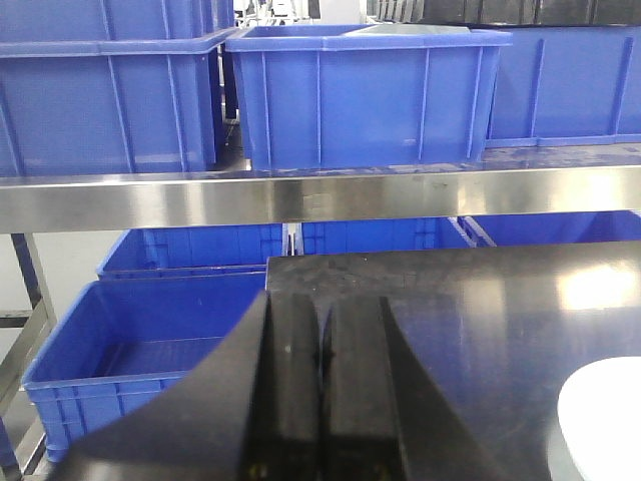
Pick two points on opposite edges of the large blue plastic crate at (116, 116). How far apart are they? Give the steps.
Physical size ≈ 16.0 cm
Edges: (114, 42), (118, 173)
Size in the image = √((118 − 114)² + (173 − 42)²) = 131 px
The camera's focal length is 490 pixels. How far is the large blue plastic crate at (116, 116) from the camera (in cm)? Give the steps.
Distance = focal length × physical size / size in the image = 490 × 16.0 / 131 = 59.8 cm
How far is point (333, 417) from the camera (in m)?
0.076
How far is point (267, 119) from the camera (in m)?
0.633
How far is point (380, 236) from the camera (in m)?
1.429
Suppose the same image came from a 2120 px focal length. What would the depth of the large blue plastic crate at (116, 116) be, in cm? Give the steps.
Distance = focal length × physical size / size in the image = 2120 × 16.0 / 131 = 258.9 cm
